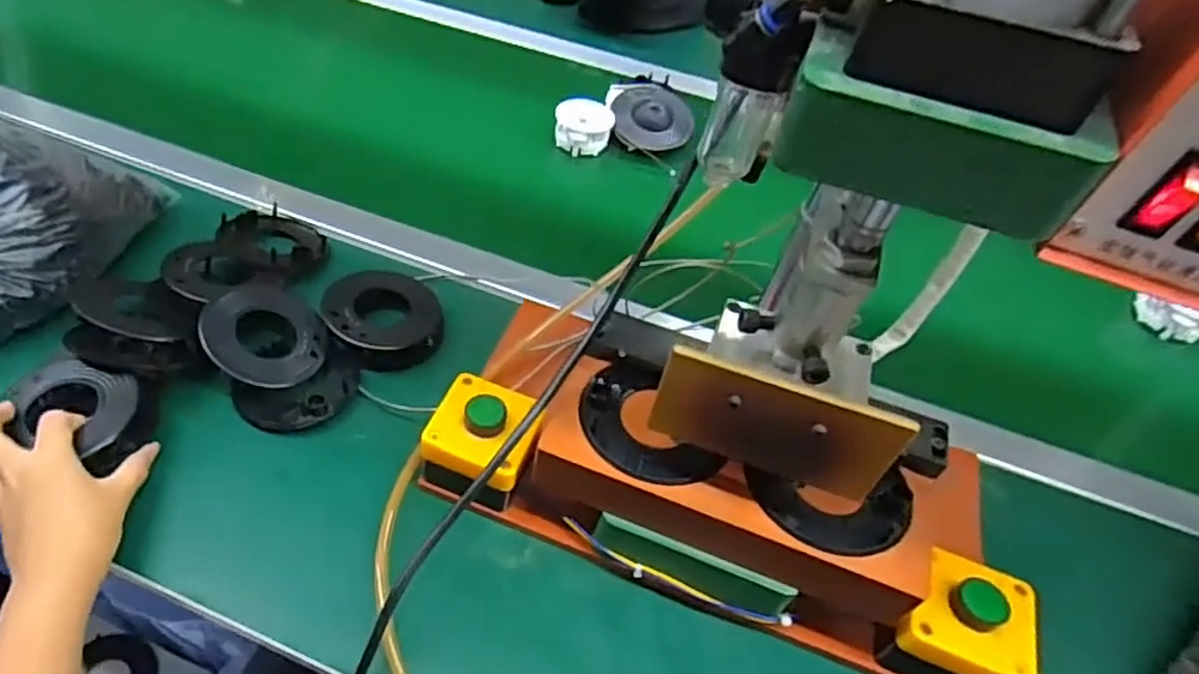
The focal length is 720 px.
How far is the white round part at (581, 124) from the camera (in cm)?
80.1
